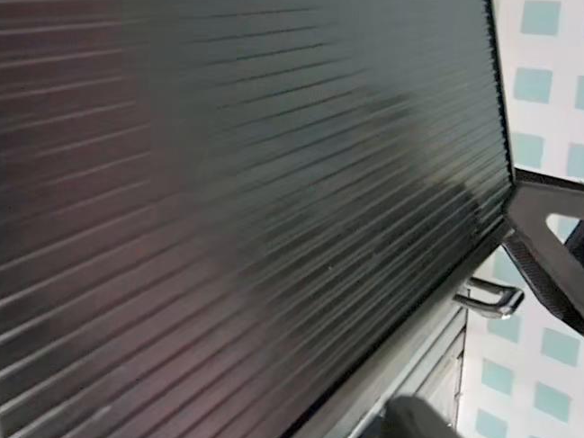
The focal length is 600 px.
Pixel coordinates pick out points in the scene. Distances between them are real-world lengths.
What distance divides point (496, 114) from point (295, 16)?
0.152 m

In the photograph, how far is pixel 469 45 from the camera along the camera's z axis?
275 mm

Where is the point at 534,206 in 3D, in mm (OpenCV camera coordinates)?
(95, -9, 291)

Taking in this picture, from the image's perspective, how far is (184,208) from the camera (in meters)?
0.129

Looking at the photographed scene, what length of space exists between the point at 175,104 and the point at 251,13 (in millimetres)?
38

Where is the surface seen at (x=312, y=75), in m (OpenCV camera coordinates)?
(0.005, -0.039, 0.174)

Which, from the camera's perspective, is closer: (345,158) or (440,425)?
(440,425)

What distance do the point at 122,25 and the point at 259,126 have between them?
4.7cm

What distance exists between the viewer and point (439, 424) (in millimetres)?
101

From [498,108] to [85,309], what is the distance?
0.776 feet

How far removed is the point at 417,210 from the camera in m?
0.224

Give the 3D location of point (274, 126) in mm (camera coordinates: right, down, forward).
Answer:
(-5, -23, 158)

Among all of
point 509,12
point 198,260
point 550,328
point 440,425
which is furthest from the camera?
point 550,328

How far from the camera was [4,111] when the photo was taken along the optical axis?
3.65 inches

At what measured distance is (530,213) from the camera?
291mm

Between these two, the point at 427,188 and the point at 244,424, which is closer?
the point at 244,424

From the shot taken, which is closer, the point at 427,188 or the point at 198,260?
the point at 198,260

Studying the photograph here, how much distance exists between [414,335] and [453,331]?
0.529 metres

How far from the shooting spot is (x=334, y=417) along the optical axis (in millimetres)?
175

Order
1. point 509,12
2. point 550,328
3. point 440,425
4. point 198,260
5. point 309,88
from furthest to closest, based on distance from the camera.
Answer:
point 550,328
point 509,12
point 309,88
point 198,260
point 440,425

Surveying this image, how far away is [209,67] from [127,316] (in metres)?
0.056

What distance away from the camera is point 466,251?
259 millimetres

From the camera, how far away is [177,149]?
12.9 cm
